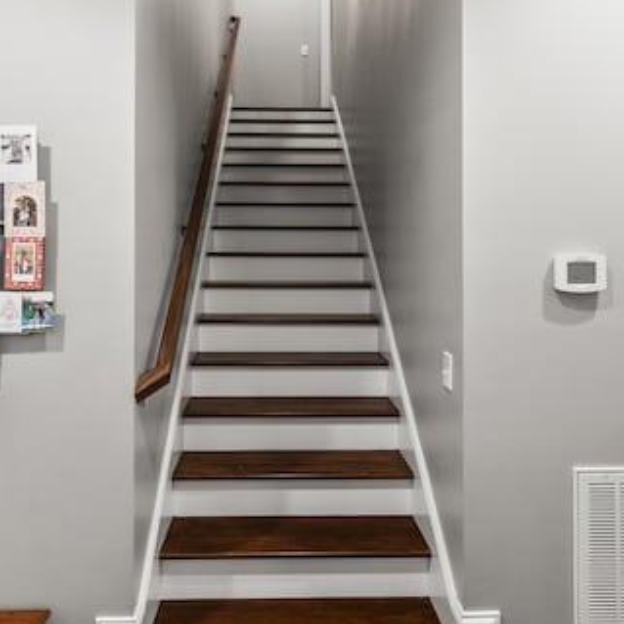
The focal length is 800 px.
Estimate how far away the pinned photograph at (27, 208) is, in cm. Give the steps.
Edges: (24, 182), (24, 236)
True span ~ 15.4 cm
Span in the image = 236 - 182 = 54 px
Distance from the camera = focal length * true span / span in the image = 800 * 15.4 / 54 = 228.1 cm
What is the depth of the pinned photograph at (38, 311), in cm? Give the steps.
Edges: (38, 291), (38, 331)
True span ~ 11.4 cm
Span in the image = 331 - 291 = 40 px
Distance from the camera = focal length * true span / span in the image = 800 * 11.4 / 40 = 228.0 cm
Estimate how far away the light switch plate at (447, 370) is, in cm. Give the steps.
Edges: (447, 350), (447, 391)
True span ~ 12.6 cm
Span in the image = 391 - 350 = 41 px
Distance from the camera = focal length * true span / span in the image = 800 * 12.6 / 41 = 245.9 cm
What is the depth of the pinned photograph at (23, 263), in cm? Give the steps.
Edges: (23, 236), (23, 291)
True span ~ 15.6 cm
Span in the image = 291 - 236 = 55 px
Distance from the camera = focal length * true span / span in the image = 800 * 15.6 / 55 = 226.9 cm
